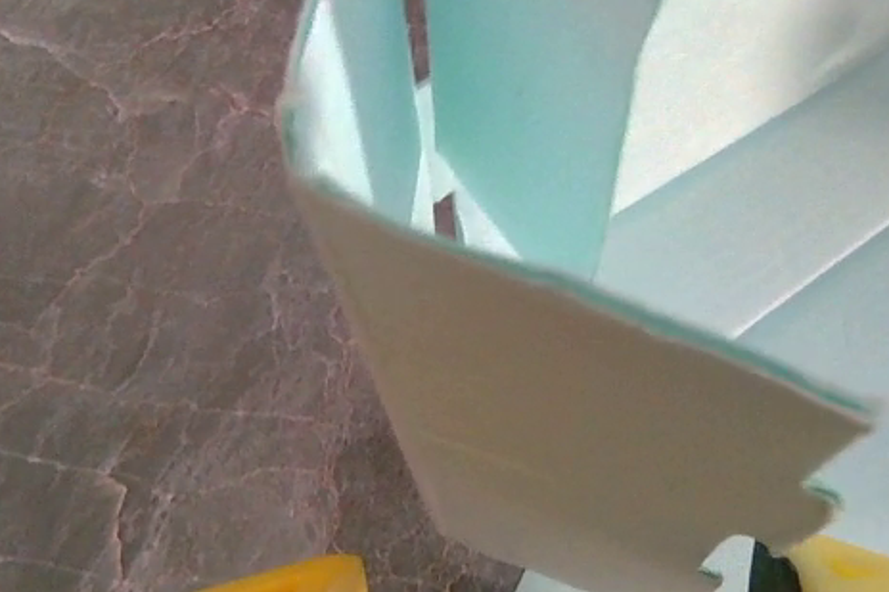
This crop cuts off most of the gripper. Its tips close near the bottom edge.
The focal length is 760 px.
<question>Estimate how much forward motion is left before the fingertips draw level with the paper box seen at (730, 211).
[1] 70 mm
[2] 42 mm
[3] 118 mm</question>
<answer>3</answer>
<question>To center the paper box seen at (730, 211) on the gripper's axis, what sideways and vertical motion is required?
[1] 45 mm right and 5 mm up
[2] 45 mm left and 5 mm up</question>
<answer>1</answer>
